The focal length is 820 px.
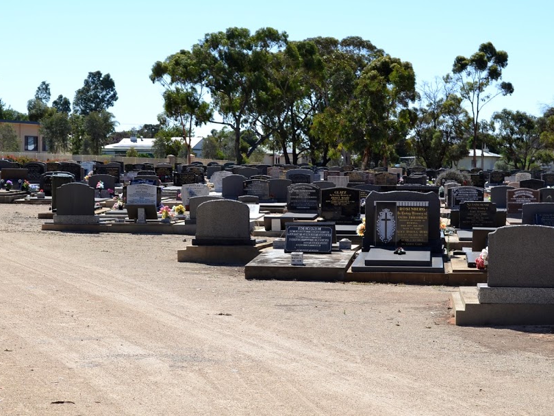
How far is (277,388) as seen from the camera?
6717 millimetres

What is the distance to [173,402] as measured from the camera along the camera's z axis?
6254mm

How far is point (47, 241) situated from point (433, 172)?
125 feet

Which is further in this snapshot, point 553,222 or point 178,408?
point 553,222

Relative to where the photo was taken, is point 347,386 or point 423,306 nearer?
point 347,386

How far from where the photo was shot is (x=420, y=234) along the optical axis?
15081 mm

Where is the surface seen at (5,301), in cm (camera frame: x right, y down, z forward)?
(-343, 119, 1046)

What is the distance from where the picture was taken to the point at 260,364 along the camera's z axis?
753cm

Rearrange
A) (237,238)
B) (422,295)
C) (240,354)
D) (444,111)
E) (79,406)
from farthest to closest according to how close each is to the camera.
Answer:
(444,111) → (237,238) → (422,295) → (240,354) → (79,406)

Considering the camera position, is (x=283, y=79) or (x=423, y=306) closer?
(x=423, y=306)

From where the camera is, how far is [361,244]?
16911mm

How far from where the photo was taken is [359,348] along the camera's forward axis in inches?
328

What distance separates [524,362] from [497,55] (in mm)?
60830

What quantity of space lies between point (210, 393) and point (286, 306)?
174 inches

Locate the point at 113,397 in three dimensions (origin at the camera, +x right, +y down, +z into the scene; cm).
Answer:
(-127, 146, 636)

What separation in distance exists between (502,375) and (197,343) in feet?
10.0

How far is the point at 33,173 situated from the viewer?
1349 inches

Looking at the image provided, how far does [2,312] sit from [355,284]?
5.62 m

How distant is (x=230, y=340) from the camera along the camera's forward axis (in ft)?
28.0

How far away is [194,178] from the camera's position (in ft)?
126

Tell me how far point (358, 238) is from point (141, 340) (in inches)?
398

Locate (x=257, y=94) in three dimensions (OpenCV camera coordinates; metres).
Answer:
(-1.62, -9.65, 69.45)

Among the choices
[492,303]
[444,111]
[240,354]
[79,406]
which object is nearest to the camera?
[79,406]
